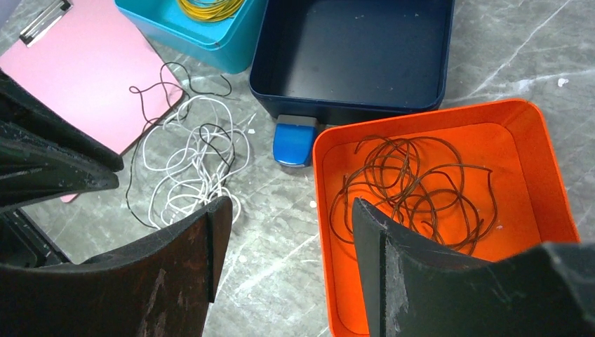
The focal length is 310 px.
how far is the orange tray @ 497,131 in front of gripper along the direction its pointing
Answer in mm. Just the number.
130
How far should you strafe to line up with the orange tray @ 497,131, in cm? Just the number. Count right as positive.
+19.0
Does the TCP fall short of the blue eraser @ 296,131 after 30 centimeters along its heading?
No.
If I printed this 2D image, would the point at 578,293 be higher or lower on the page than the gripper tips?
Lower.
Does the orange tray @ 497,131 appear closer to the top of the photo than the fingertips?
Yes.
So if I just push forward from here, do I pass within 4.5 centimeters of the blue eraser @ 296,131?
No.
